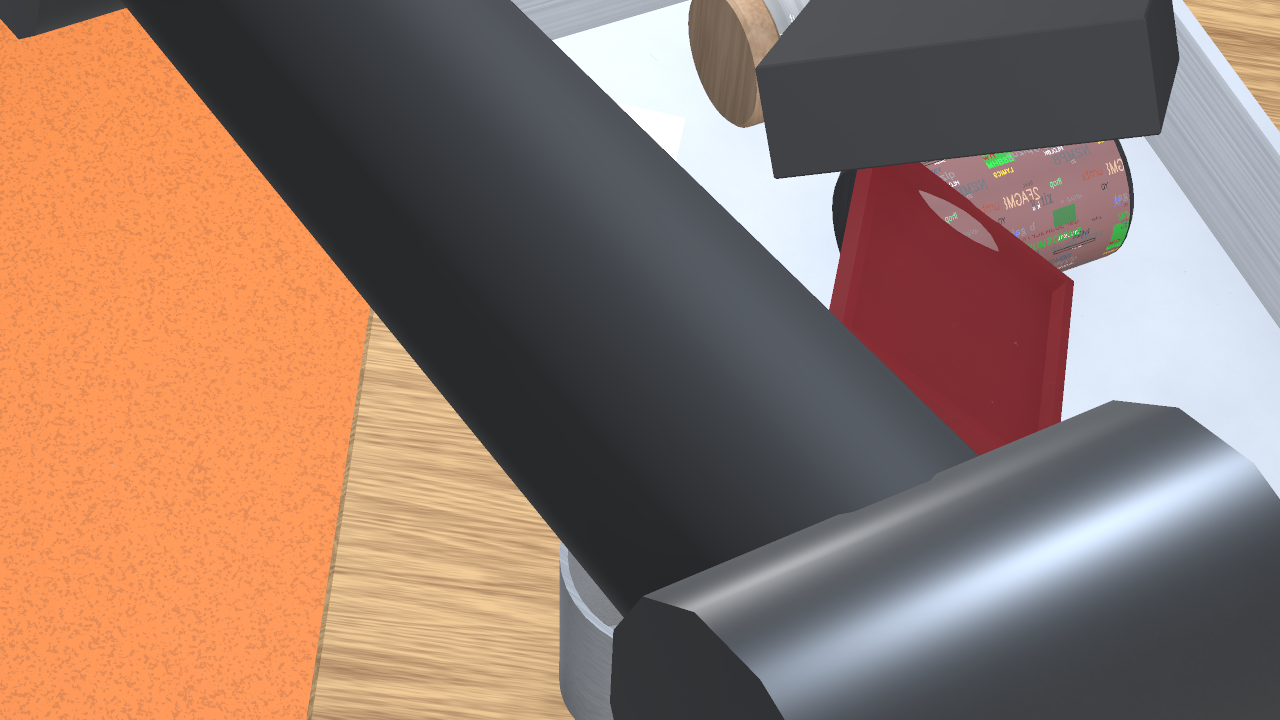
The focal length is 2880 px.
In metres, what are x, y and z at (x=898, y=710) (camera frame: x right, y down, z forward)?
(0.040, 0.054, 0.448)

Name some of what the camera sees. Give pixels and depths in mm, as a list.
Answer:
- tray (954, 308): 1150 mm

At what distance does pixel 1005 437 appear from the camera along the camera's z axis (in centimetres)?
111.9

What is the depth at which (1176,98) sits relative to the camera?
50.56 inches

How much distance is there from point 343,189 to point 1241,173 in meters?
0.723

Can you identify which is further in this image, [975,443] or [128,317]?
[128,317]

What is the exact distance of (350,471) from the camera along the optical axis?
1162 millimetres

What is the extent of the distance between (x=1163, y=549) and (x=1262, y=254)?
815 mm

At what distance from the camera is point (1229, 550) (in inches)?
18.65

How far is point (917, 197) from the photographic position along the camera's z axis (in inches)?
46.52

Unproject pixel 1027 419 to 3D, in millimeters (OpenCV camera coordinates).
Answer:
(153, 23, 1137)

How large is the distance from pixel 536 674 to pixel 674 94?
30.0 centimetres

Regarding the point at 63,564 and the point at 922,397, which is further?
the point at 63,564

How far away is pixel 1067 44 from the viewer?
3.566 feet

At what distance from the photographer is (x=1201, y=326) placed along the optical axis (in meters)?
1.261

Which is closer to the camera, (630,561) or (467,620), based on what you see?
(630,561)

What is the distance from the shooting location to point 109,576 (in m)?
1.919

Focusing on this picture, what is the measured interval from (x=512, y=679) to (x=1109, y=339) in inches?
12.37
